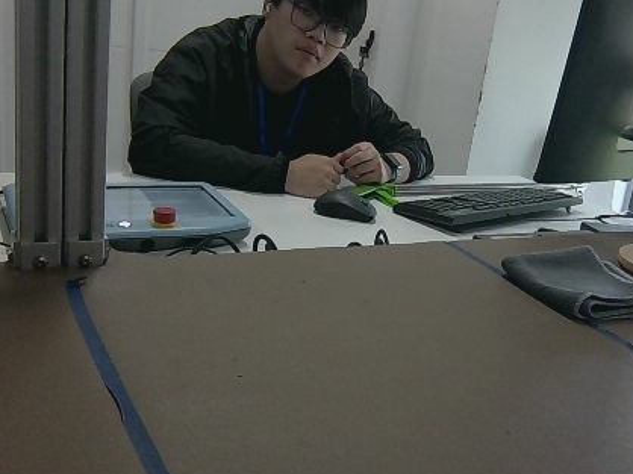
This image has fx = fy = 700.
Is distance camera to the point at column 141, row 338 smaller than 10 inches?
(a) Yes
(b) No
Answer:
(b) No
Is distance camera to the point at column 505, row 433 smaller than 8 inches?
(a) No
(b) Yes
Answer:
(a) No
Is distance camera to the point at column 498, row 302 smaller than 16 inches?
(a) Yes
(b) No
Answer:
(b) No
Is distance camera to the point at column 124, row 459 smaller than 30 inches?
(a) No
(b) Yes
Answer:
(b) Yes
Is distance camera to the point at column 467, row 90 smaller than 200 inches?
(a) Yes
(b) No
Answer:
(a) Yes
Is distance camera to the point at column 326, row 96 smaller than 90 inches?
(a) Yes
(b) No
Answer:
(a) Yes
